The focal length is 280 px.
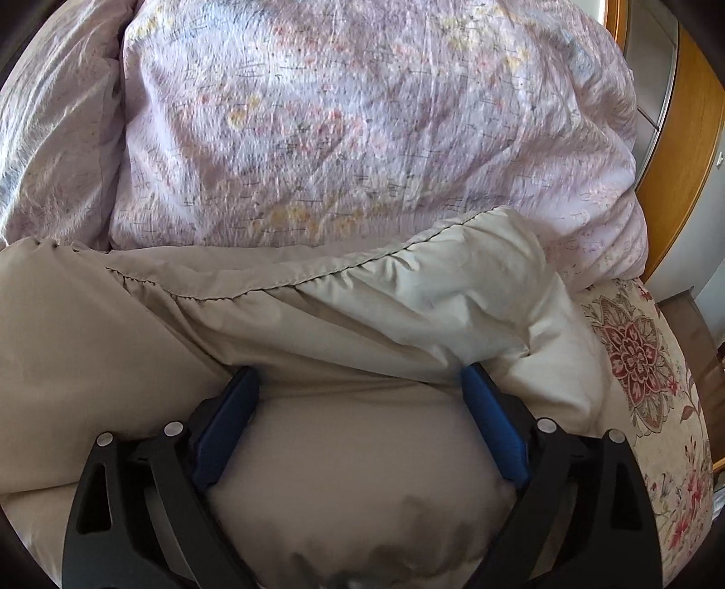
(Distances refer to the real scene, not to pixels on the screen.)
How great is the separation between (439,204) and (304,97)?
9.8 cm

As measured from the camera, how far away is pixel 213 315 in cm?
10.3

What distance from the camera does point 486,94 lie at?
11.2 cm

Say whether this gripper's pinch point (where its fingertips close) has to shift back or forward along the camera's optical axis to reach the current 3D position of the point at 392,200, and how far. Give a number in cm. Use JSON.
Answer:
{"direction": "forward", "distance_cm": 2.4}

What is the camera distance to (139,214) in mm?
142

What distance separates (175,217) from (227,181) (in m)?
0.04

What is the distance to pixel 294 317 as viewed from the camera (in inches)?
4.19

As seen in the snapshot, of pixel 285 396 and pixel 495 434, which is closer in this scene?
pixel 495 434

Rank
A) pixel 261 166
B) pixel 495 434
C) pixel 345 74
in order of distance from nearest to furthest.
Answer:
1. pixel 495 434
2. pixel 345 74
3. pixel 261 166

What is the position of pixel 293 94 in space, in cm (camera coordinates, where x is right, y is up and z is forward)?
(-3.5, 10.2, 11.3)

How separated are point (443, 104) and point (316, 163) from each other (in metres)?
0.07

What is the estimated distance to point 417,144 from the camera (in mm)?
129

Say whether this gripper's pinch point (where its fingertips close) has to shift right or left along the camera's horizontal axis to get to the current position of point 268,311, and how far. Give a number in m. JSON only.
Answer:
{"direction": "left", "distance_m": 0.038}

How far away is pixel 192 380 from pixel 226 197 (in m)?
0.10

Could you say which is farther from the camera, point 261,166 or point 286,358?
point 261,166

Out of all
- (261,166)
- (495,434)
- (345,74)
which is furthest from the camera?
(261,166)

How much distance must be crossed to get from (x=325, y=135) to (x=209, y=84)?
0.258ft

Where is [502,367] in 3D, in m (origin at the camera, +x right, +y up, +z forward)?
(0.064, -0.033, 0.112)

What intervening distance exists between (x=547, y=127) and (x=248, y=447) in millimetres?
228

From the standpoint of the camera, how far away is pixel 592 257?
0.592 ft

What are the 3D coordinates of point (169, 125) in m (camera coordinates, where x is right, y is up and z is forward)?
(-0.115, 0.101, 0.114)

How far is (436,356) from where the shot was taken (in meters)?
0.11

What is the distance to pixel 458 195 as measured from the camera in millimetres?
152

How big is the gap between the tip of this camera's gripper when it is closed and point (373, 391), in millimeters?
11

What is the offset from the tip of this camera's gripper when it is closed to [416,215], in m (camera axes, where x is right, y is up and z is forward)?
(0.032, 0.084, 0.031)

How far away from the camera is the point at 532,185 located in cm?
15.1

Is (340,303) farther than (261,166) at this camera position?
No
